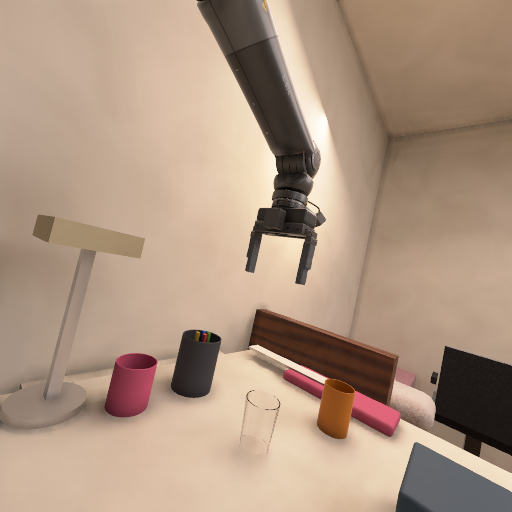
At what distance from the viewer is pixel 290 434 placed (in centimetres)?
52.3

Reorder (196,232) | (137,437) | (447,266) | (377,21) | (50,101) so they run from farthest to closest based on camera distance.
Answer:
1. (447,266)
2. (377,21)
3. (196,232)
4. (50,101)
5. (137,437)

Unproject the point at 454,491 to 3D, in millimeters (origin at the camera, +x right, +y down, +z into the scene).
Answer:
(251, 298, 310)

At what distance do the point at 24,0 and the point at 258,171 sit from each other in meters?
0.80

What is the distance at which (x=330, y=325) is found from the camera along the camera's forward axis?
2.04 m

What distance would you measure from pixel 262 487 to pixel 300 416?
0.796 feet

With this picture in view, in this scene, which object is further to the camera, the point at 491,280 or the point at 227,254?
the point at 491,280

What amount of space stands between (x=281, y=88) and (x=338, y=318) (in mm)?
2099

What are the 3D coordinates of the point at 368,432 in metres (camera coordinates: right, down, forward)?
(0.274, 0.429, 0.595)

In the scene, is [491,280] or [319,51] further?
[491,280]

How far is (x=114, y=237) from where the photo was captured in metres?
0.43

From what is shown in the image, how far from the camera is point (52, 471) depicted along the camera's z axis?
0.33m

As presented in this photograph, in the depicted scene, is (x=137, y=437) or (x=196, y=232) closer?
(x=137, y=437)

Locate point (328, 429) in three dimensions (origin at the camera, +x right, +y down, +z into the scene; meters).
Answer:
(0.163, 0.389, 0.549)

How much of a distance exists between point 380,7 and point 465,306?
2144 millimetres

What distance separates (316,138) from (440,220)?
1493mm

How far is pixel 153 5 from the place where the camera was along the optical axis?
2.281 feet

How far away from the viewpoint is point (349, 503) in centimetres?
38.6

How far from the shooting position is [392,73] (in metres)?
1.81

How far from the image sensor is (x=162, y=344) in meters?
0.86

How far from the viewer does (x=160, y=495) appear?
333 millimetres

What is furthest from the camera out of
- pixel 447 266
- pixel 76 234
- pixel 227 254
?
pixel 447 266

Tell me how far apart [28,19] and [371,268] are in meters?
2.60
